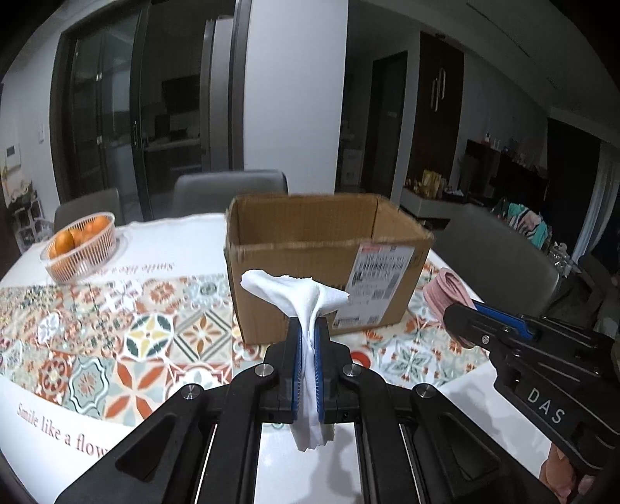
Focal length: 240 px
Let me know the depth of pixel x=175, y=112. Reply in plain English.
Around 8.5 ft.
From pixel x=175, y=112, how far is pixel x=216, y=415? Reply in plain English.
Around 12.8 ft.
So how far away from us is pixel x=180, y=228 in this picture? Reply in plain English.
I'd say 1.9 ft.
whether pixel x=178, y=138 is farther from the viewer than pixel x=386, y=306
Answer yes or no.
Yes
